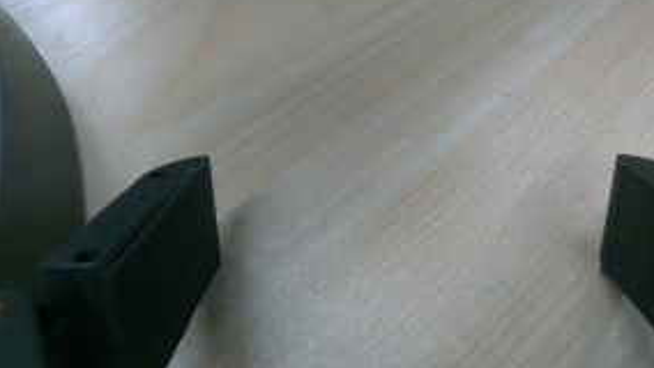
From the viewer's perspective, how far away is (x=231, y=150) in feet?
0.387

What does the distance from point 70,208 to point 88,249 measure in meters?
0.049

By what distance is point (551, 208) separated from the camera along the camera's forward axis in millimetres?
106

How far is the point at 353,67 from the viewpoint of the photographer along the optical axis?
12.6 cm

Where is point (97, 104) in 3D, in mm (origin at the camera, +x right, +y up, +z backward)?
(-56, 20, -126)

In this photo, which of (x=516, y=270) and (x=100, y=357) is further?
(x=516, y=270)

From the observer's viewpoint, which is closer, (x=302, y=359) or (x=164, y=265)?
(x=164, y=265)

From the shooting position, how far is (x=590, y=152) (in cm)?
11.0

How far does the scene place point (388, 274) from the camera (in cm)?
10.3

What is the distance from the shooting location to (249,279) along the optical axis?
0.105 metres

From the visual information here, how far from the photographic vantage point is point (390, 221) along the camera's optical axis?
10.7 cm

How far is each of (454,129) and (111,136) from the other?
0.081 m

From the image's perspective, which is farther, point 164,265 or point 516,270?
point 516,270

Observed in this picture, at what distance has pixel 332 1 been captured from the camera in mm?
136

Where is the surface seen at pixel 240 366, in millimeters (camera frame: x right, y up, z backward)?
(-16, -34, -98)

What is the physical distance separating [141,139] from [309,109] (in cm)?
4.0

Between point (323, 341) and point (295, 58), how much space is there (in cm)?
7.0
